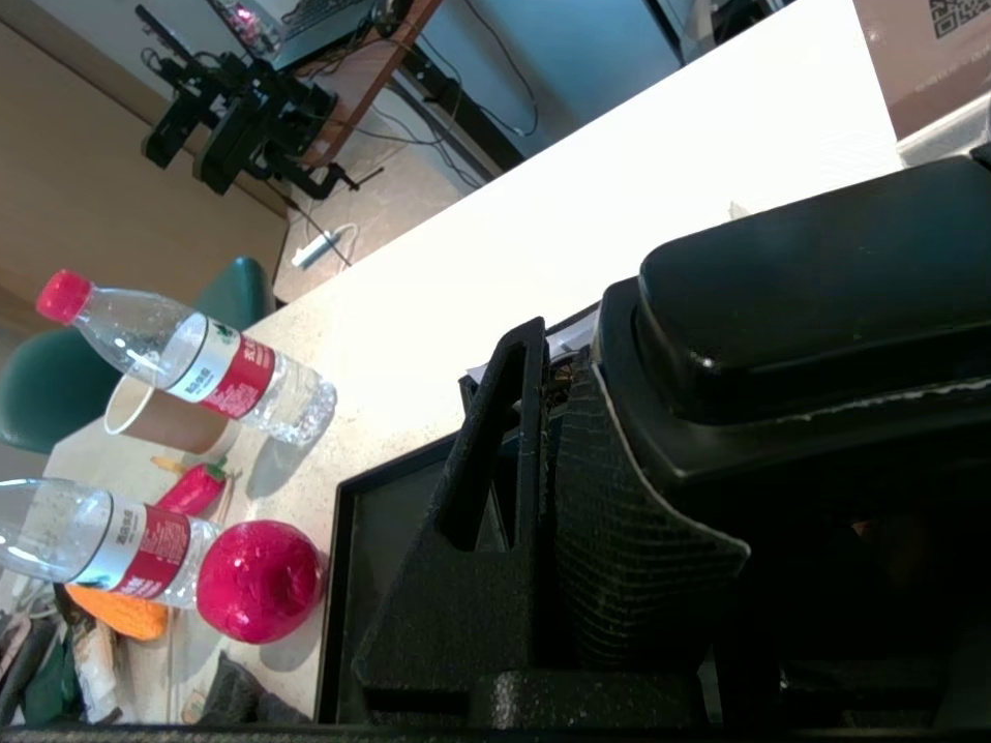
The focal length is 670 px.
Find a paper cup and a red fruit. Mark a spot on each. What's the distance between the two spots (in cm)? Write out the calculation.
Paper cup: at (164, 420), depth ≈ 58.4 cm
Red fruit: at (258, 581), depth ≈ 42.3 cm
Difference across the image ≈ 18.1 cm
Depth difference = 58.4 − 42.3 = 16.1 cm
Distance = √(difference across the image² + depth difference²) = √(18.1² + 16.1²) = 24.2 cm
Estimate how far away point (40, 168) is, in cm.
213.3
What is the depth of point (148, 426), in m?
0.579
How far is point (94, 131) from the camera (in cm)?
232.4
